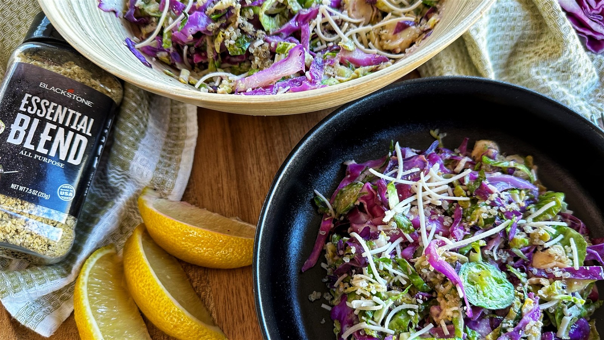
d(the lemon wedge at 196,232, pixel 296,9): 0.159 m
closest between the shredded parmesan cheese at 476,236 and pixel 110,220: The shredded parmesan cheese at 476,236
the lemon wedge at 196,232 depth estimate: 0.270 m
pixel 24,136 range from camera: 0.263 m
